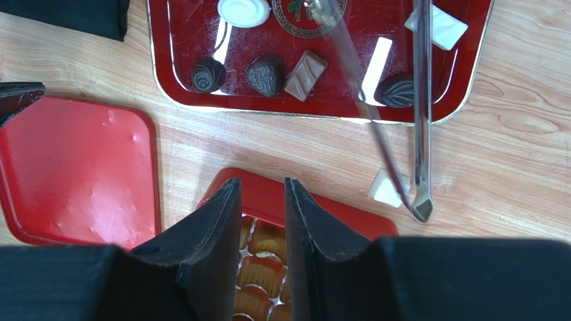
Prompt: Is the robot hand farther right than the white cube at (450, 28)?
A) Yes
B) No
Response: B) No

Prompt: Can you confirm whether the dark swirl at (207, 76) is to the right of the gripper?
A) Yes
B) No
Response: B) No

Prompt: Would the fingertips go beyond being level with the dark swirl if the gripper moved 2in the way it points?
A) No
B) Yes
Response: A) No

